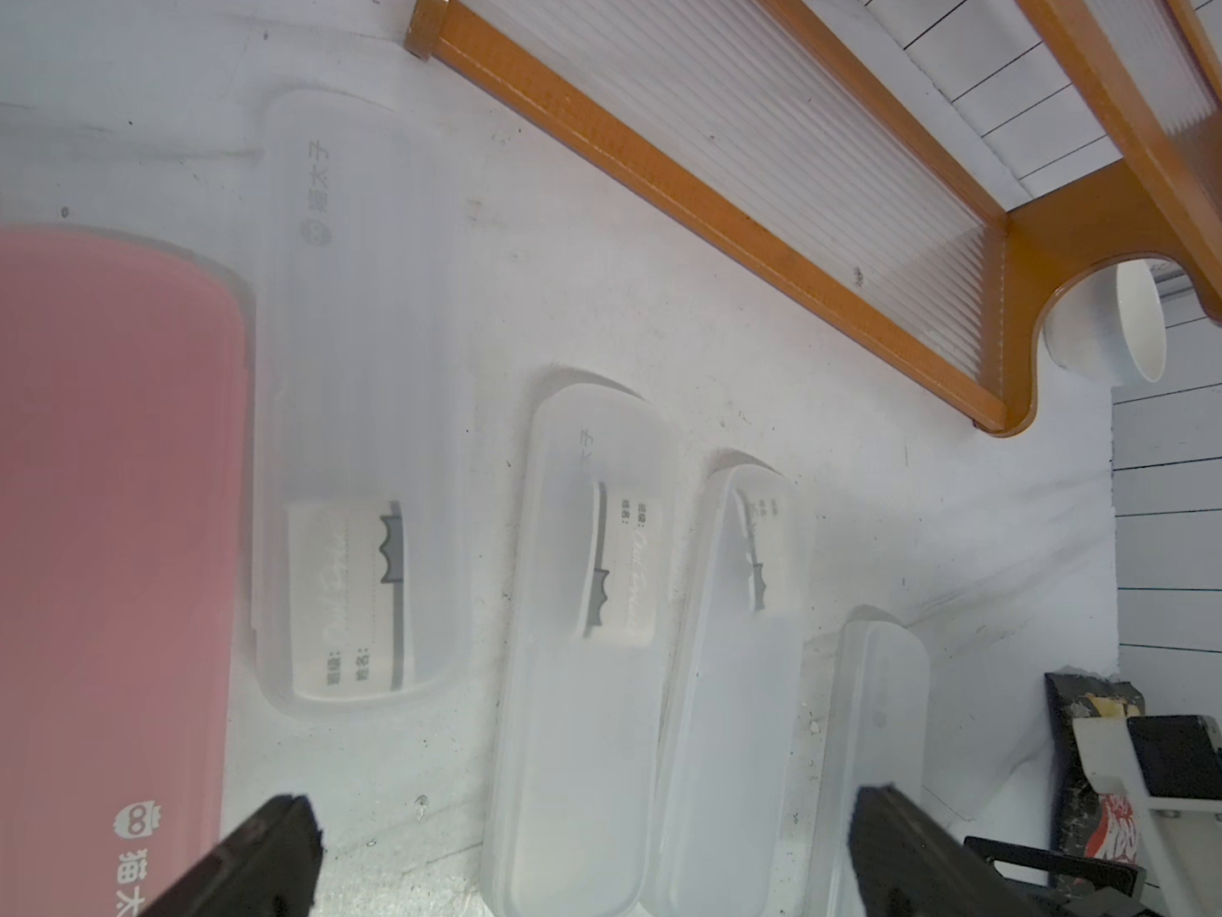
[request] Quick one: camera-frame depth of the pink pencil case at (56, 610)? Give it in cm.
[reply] 16.4
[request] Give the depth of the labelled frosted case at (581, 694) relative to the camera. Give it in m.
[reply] 0.260
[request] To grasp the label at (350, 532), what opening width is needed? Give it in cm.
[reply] 3.9
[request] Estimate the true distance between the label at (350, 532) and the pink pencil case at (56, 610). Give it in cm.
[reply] 8.5
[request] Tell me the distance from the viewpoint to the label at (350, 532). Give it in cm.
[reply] 21.4
